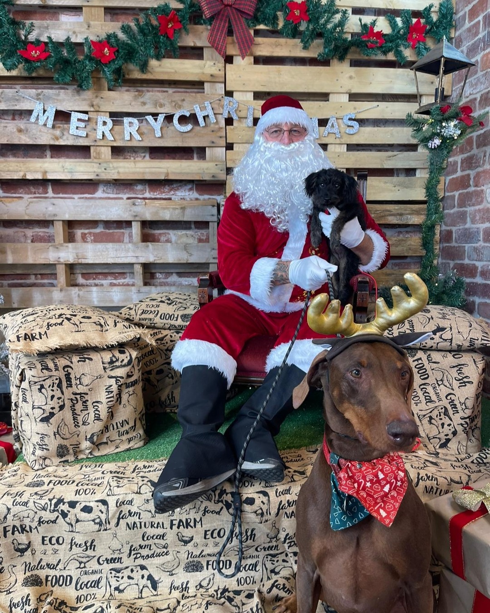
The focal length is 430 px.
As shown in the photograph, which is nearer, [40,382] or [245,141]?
[40,382]

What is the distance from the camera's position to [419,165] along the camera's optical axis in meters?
2.96

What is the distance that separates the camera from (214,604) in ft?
4.23

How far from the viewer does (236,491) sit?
1.36 metres

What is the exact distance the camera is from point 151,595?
134cm

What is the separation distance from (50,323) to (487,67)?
2.76 metres

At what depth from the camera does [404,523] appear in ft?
3.09

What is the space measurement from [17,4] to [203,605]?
3.35 metres

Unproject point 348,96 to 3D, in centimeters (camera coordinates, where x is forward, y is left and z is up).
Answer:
(292, -71, 144)

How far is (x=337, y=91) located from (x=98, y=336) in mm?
2244

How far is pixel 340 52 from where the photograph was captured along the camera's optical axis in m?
2.81

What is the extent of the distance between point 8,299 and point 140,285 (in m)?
0.88

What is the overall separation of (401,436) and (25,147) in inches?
118

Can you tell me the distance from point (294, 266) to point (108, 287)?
5.83 ft

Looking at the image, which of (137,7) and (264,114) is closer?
(264,114)

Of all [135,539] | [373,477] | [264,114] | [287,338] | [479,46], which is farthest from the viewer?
[479,46]

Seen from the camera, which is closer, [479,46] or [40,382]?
[40,382]

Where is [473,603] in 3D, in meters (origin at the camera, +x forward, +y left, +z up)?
(1.06, -0.57, -0.73)

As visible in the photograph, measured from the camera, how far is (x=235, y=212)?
6.43 ft

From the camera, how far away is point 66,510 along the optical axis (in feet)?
4.50

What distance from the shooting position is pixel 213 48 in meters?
2.78

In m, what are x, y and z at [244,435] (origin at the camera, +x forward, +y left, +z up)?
(1.49, 0.00, -0.45)

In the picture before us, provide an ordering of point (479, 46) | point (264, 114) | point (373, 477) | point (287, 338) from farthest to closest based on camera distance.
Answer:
point (479, 46) → point (264, 114) → point (287, 338) → point (373, 477)
